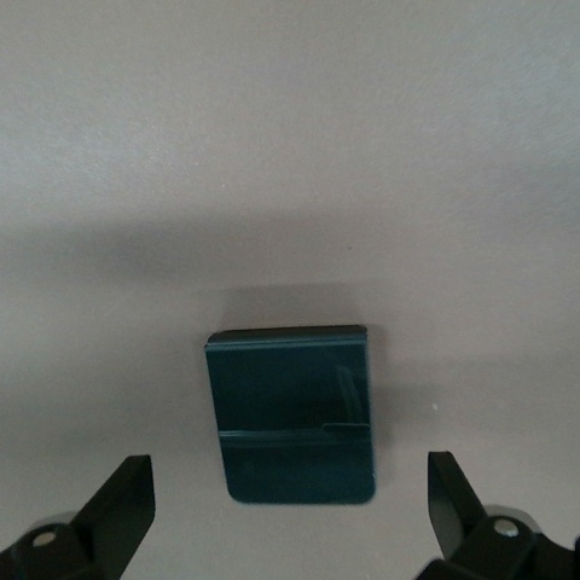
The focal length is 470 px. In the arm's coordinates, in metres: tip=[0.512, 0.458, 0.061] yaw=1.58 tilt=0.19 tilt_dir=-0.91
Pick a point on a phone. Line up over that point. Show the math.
Phone: at (291, 415)
Where the gripper would land: (310, 408)
Error right in the picture ≈ -0.008 m
Error up in the picture ≈ -0.004 m
Picture right, in the arm's axes = (cos(yaw), sin(yaw)) = (cos(1.58), sin(1.58)) = (-0.009, 1.000)
Picture up, in the arm's axes = (-sin(yaw), cos(yaw)) = (-1.000, -0.009)
Move = error right · picture right + error up · picture up = -0.008 · (-0.009, 1.000) + (-0.004) · (-1.000, -0.009) = (0.004, -0.008) m
Target = tip + move = (0.512, 0.458) + (0.004, -0.008) = (0.516, 0.450) m
Length of the move = √(0.004² + (-0.008)²) = 0.009 m
Already lined up (within 0.02 m)? 0.009 < 0.02, so yes
